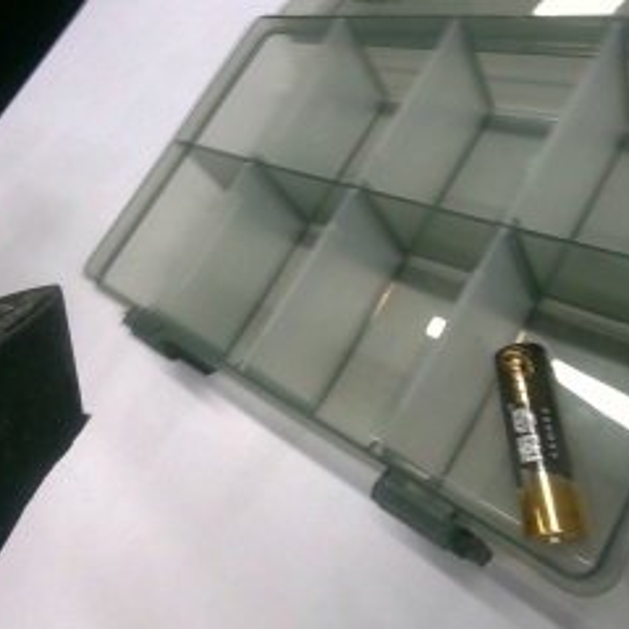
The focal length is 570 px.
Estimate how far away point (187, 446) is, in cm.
21.0
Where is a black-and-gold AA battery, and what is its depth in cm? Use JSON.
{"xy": [554, 509], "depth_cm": 13.3}
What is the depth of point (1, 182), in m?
0.393
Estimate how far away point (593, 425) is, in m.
0.147
